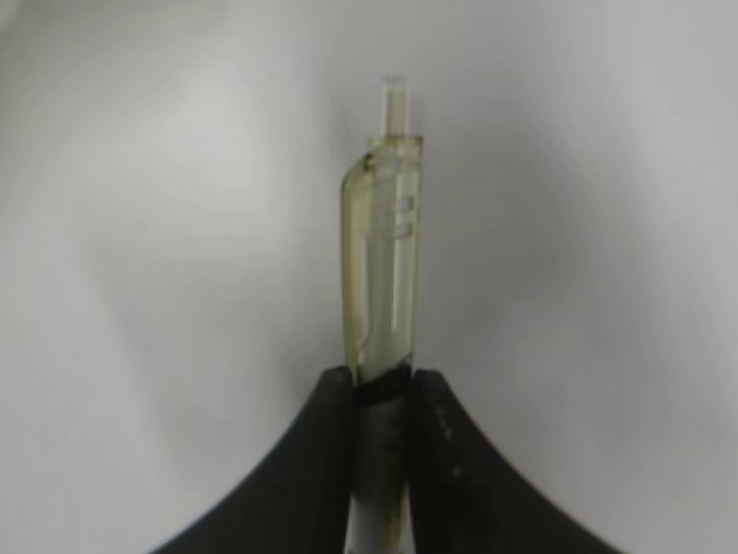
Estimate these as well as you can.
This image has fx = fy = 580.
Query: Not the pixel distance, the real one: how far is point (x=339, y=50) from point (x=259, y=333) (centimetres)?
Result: 6.8 centimetres
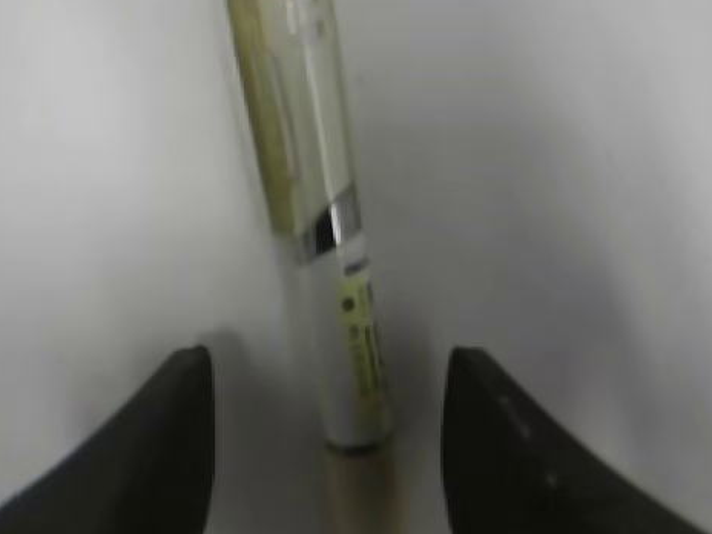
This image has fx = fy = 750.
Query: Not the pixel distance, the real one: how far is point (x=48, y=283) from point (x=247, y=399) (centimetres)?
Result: 3.9 centimetres
